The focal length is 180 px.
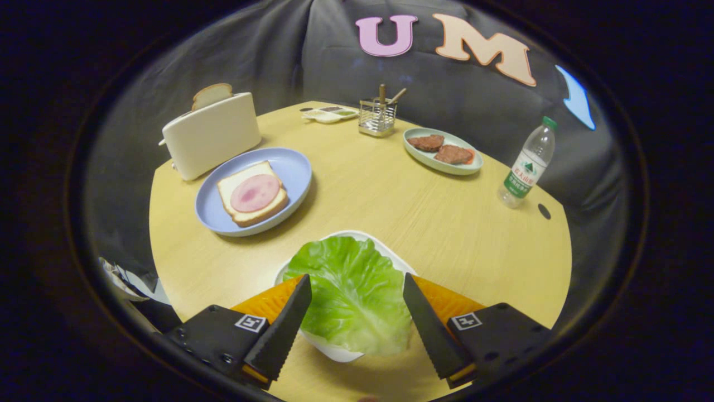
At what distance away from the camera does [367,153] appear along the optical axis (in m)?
0.390

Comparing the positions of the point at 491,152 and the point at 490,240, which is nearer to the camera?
the point at 490,240

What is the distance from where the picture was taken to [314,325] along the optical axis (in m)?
0.132

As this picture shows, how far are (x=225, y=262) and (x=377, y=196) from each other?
0.859ft

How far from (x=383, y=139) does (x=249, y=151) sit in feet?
1.120

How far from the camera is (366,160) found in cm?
37.0

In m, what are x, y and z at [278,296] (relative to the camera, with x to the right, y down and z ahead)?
(-0.057, 0.069, 0.103)

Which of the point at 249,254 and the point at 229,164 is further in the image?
the point at 229,164

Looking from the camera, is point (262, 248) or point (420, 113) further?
point (420, 113)

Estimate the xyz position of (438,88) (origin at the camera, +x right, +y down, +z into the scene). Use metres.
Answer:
(0.270, -0.487, 0.471)

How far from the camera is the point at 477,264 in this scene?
0.215 meters

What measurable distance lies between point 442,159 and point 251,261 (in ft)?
1.328

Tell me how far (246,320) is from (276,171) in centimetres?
29.5

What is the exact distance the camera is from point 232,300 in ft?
0.509

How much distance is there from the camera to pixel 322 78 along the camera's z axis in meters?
0.661

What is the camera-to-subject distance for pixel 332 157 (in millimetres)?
372

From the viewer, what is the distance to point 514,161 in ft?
1.515

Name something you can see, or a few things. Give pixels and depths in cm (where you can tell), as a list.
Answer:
- green lettuce leaf [348, 287]
- white tray [334, 353]
- water bottle [527, 164]
- table [390, 195]: 30.2 cm
- cream toaster [212, 137]
- wire utensil holder [377, 117]
